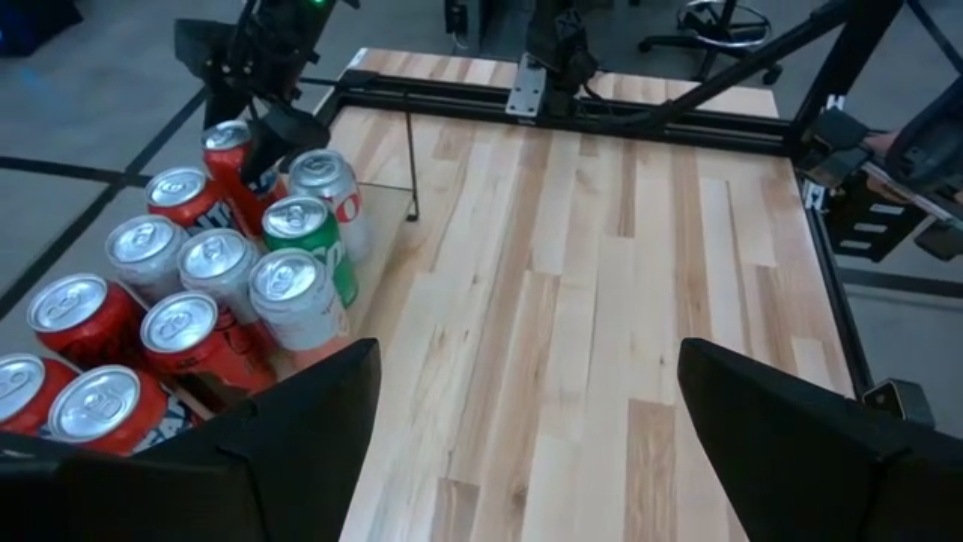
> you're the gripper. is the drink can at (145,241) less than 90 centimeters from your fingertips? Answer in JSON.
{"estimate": true}
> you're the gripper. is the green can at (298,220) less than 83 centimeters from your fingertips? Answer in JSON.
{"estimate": true}
